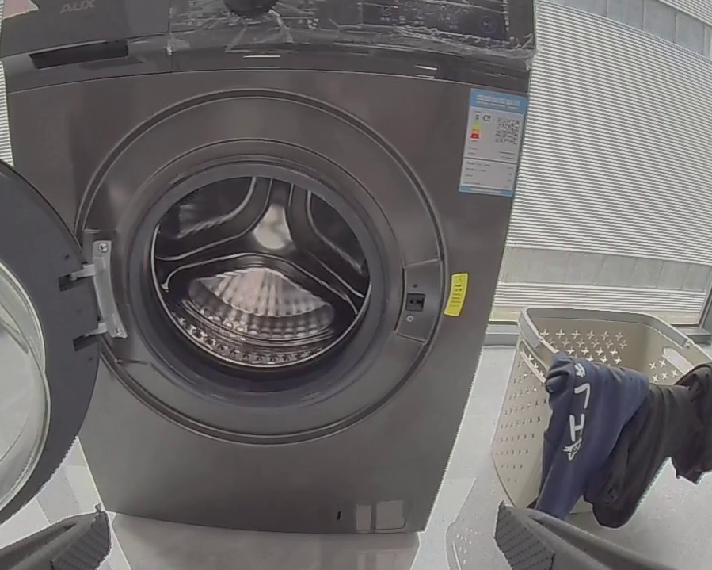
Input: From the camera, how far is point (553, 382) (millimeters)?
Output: 606 mm
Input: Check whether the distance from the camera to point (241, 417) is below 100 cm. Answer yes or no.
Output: yes
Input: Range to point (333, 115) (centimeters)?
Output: 40.6 cm
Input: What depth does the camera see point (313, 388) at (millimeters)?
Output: 530 mm
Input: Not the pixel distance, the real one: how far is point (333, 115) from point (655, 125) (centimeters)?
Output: 145.5 cm
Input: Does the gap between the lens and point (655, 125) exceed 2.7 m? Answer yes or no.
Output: no
